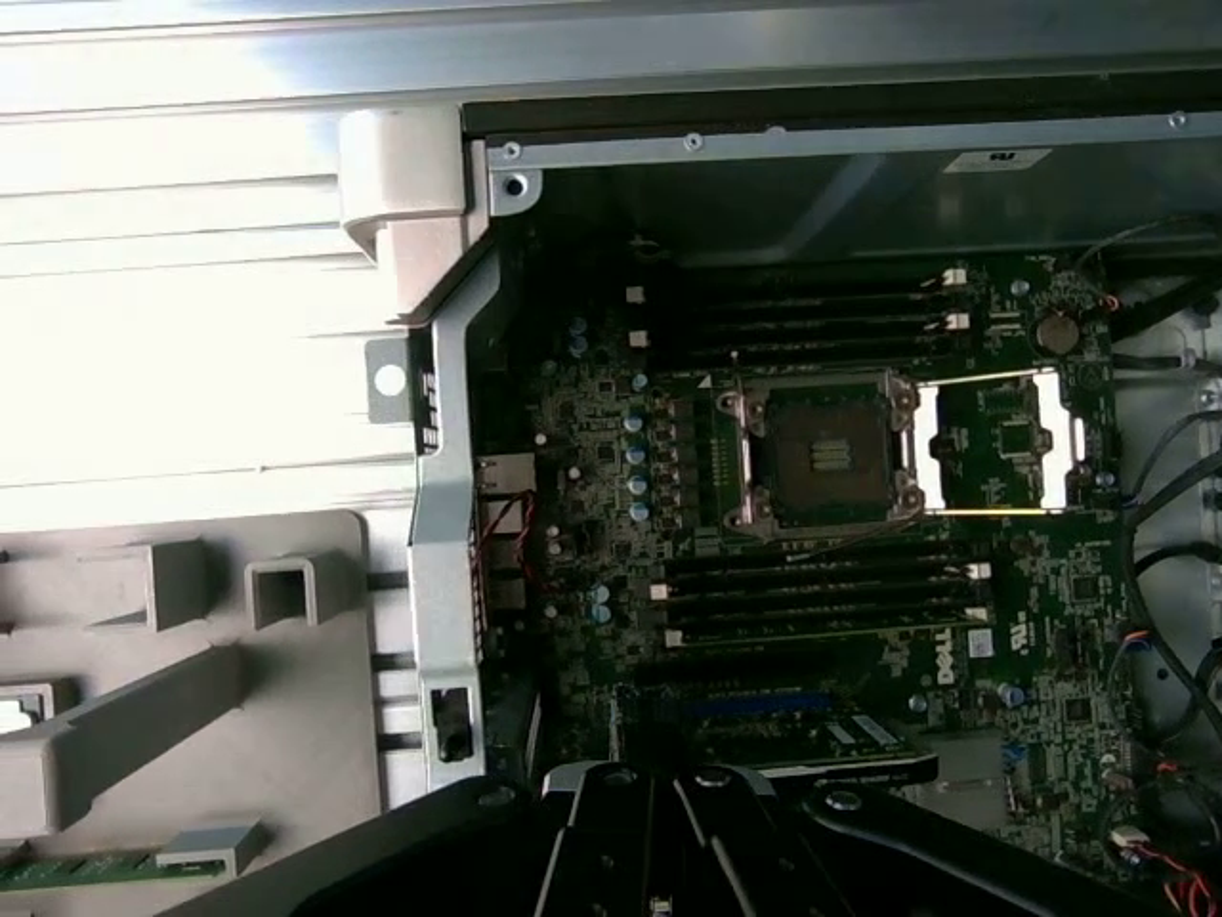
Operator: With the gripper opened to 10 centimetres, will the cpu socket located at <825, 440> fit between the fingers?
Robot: Yes.
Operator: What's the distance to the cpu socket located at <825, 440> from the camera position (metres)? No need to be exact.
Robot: Maybe 0.36 metres.
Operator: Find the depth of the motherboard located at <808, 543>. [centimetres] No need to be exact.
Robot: It's 36 centimetres away.
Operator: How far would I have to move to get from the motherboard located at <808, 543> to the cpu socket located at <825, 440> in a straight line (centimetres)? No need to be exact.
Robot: Looks like 5 centimetres.
